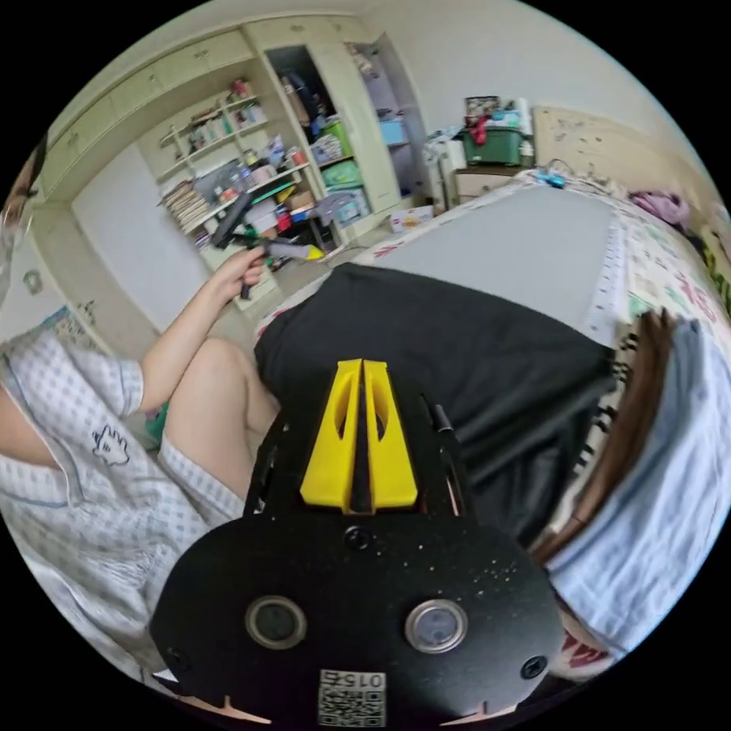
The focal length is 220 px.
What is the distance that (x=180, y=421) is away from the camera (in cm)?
27.9

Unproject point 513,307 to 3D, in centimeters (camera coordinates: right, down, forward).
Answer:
(18.4, -7.1, 23.6)

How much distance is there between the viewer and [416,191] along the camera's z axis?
7.519 feet

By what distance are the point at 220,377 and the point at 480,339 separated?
40.1cm

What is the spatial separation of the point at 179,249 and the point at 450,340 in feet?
8.736

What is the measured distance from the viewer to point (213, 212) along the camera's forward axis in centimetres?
123.7

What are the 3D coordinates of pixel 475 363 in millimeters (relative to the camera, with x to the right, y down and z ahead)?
(116, -2, 219)

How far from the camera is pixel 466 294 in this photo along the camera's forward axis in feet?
0.900

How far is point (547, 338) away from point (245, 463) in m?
0.484

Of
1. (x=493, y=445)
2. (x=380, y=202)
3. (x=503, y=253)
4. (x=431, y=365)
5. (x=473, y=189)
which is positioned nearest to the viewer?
(x=493, y=445)

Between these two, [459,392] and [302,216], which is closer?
[459,392]

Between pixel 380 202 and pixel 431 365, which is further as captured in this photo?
pixel 380 202

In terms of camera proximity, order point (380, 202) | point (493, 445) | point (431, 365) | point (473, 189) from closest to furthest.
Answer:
1. point (493, 445)
2. point (431, 365)
3. point (473, 189)
4. point (380, 202)

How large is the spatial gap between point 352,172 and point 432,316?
7.491 ft

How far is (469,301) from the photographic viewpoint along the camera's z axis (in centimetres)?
26.7

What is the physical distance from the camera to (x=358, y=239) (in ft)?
6.691

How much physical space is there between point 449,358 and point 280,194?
7.854ft

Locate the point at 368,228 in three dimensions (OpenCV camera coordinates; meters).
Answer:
(0.039, -1.437, 2.085)

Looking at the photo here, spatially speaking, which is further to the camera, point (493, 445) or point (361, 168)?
point (361, 168)

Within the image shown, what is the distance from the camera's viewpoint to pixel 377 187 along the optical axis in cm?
186.1

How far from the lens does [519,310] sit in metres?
0.230

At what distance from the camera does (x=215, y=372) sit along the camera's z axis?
0.335 m

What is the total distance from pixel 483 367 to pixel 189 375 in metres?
0.441
